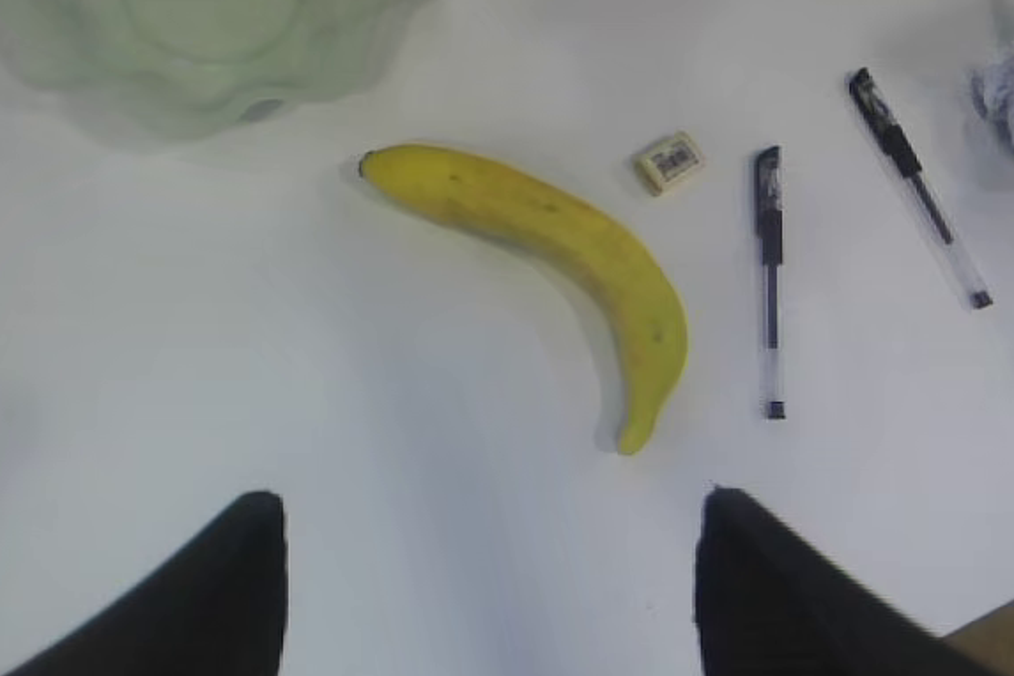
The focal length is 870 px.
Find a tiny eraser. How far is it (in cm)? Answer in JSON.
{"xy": [668, 161], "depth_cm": 46.0}
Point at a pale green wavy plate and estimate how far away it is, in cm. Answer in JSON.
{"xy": [193, 7], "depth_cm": 45.7}
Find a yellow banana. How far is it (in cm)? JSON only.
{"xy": [554, 255], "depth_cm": 42.5}
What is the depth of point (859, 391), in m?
0.46
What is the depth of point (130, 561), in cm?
38.6
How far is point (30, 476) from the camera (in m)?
0.39
